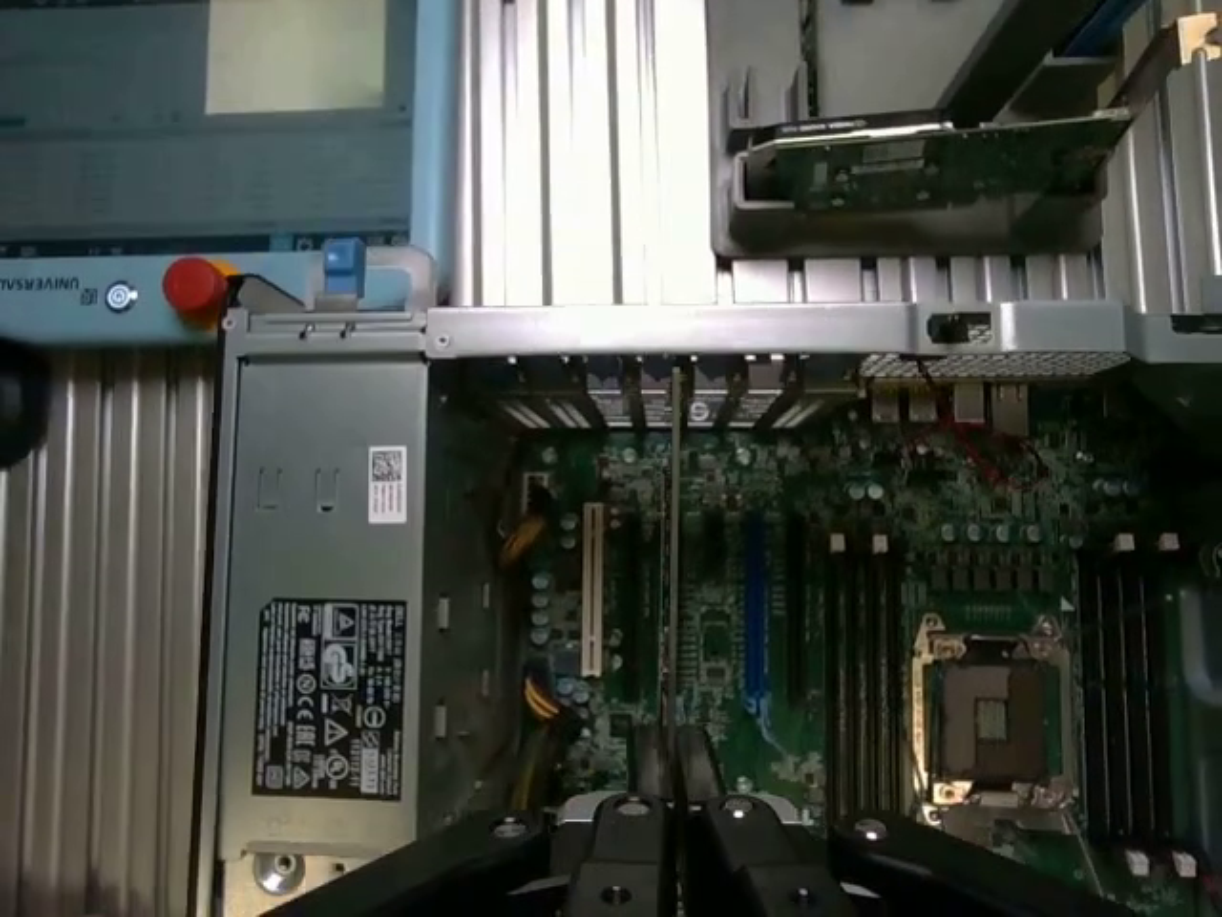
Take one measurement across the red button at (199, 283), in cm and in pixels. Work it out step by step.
Physical span ≈ 2.9 cm
Edge pixels: (175, 309), (215, 268)
Span in pixels = √((215 − 175)² + (309 − 268)²) = 57 px
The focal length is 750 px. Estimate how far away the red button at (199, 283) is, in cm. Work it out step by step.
Distance from the camera = focal length × physical span / span in pixels = 750 × 2.9 / 57 = 38.2 cm
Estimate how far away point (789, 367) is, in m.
0.28
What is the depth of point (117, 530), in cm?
42.7
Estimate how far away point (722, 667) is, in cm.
38.2
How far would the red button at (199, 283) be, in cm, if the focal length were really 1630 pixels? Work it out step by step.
Distance from the camera = focal length × physical span / span in pixels = 1630 × 2.9 / 57 = 82.9 cm
